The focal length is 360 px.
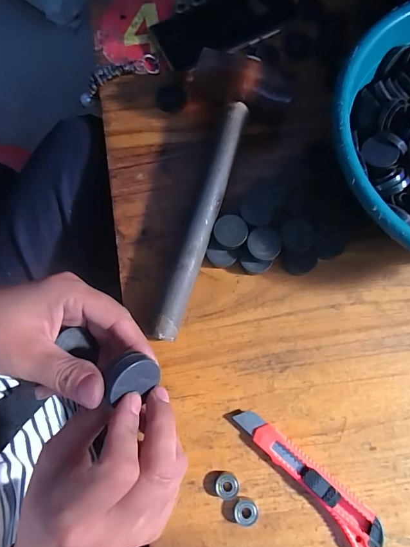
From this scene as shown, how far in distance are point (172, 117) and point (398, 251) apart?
11.10 inches

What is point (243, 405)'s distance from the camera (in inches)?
13.32

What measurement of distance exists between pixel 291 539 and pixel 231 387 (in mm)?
139

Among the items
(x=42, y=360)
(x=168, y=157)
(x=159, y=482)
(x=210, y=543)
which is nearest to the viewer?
(x=159, y=482)

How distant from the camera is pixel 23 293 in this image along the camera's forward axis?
21.2 centimetres

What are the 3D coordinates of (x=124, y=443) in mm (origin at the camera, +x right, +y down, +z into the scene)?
(-39, 83, 173)

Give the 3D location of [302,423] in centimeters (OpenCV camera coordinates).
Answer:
(9.1, 14.1, 33.5)

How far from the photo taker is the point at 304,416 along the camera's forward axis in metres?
0.337

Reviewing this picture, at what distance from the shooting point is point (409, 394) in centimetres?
34.1

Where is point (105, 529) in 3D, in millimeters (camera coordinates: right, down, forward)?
(-48, 123, 169)

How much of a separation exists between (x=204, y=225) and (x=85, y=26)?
1.015 metres

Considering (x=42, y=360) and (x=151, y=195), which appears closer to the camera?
(x=42, y=360)

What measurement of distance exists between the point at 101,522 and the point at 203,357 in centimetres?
19.0

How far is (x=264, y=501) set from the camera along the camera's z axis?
12.68 inches

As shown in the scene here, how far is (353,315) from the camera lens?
1.170ft

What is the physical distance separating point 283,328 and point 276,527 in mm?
176

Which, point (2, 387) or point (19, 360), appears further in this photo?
point (2, 387)

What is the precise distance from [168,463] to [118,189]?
289 mm

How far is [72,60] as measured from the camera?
3.378 feet

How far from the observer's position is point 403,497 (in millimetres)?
323

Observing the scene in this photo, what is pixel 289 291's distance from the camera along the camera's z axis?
361 mm

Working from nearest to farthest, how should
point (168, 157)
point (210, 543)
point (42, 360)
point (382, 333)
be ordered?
point (42, 360) < point (210, 543) < point (382, 333) < point (168, 157)

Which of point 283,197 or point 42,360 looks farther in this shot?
point 283,197
